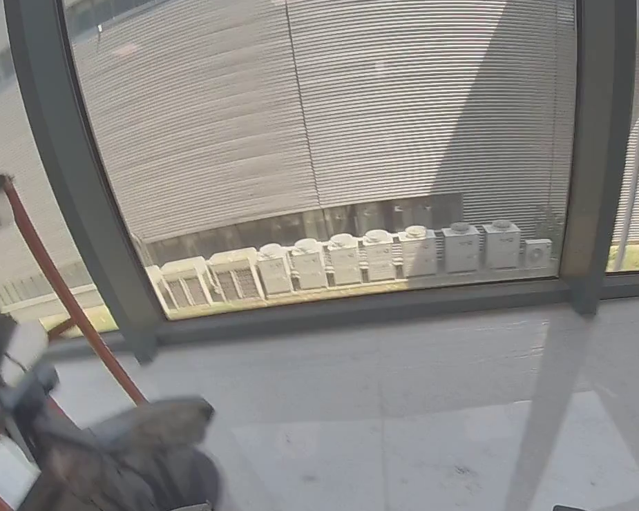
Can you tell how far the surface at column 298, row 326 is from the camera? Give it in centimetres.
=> Looks like 114.5 cm.
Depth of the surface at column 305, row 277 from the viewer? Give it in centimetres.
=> Looks like 117.6 cm.
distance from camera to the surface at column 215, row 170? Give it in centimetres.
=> Estimated at 105.6 cm.
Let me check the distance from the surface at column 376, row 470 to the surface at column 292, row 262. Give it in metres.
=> That's roughly 0.696 m.
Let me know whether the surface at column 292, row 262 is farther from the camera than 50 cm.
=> Yes.
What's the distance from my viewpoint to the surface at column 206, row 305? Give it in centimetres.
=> Its depth is about 126.2 cm.
